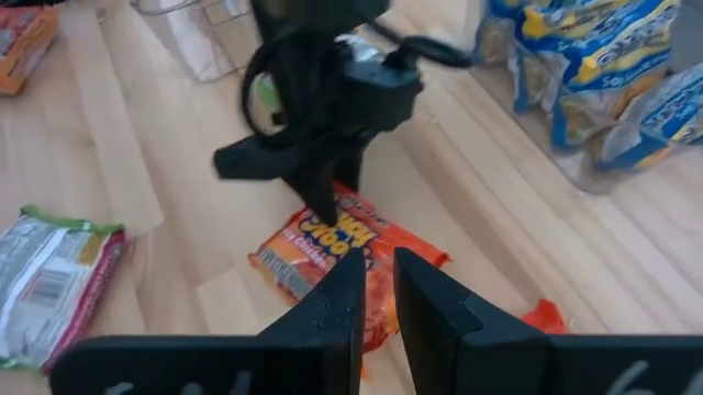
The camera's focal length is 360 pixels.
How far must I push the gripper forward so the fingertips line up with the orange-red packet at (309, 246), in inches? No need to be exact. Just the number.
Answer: 7
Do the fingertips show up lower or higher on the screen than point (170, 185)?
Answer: lower
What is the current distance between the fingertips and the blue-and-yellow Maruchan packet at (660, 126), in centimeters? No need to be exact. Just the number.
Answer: 31
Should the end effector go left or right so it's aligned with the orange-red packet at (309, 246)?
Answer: left
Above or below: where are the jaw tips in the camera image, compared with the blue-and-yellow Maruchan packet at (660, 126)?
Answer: below
